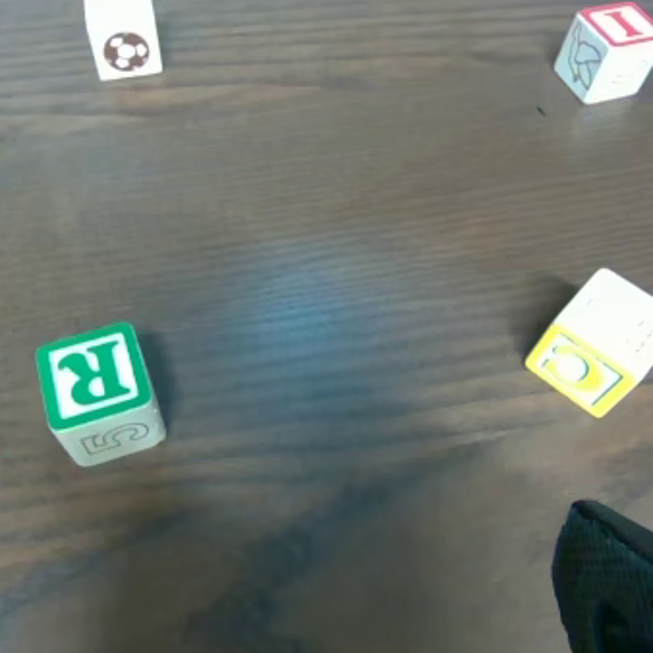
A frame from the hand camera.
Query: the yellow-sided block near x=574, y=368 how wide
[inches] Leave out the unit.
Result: 1.1
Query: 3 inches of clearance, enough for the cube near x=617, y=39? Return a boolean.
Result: True
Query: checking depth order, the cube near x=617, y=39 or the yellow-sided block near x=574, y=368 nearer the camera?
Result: yellow-sided block
